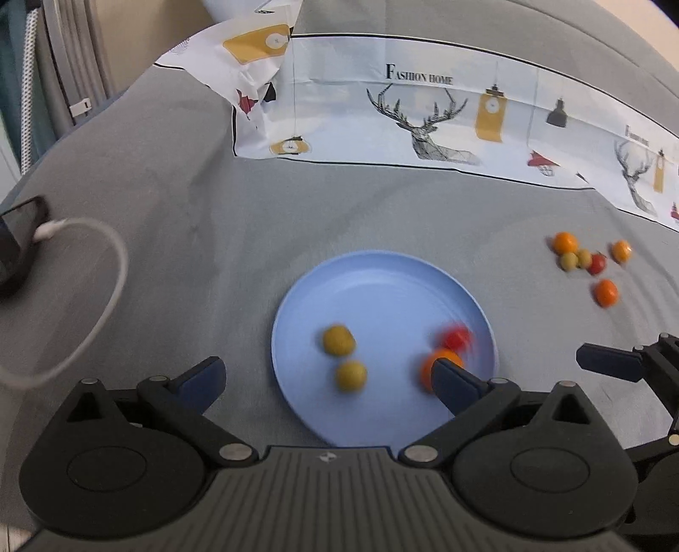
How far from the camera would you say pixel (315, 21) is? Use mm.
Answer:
approximately 391 mm
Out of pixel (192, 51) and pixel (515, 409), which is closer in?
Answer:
pixel (515, 409)
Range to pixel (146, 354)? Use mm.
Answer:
approximately 195 mm
